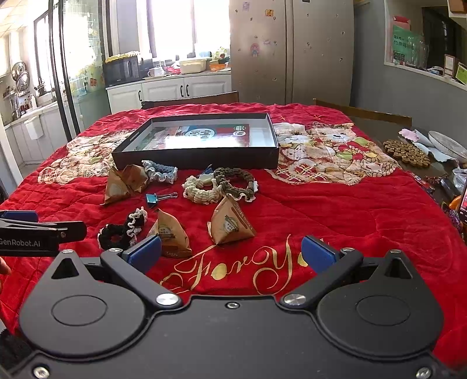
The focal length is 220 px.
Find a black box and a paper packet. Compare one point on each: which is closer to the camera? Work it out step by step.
Black box: pixel (156, 132), depth ~ 53.7 cm
Paper packet: pixel (229, 225), depth ~ 23.1 cm
Compare the depths: 23.1 < 53.7
Closer to the camera: paper packet
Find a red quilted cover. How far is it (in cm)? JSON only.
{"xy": [378, 215], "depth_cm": 26.3}
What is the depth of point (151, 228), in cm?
23.7
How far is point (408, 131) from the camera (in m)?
0.553
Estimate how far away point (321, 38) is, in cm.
117.5
